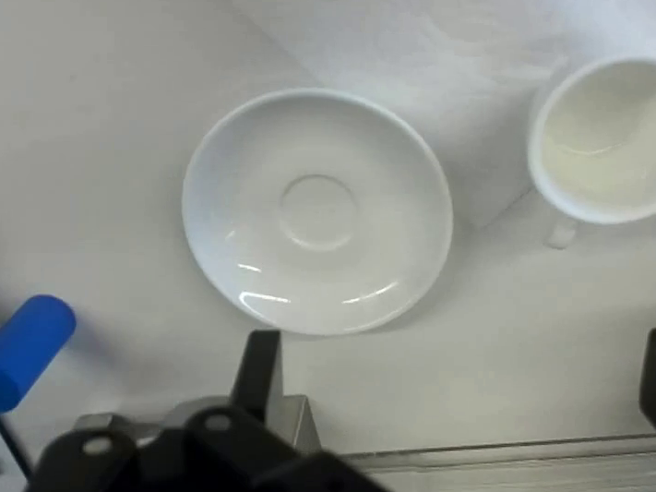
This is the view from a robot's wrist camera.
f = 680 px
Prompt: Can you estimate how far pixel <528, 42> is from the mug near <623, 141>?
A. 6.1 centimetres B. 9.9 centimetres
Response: A.

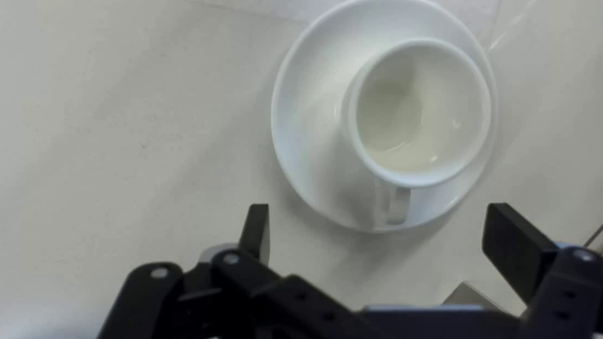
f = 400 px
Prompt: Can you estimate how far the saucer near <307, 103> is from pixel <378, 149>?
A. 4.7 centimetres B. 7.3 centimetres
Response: A.

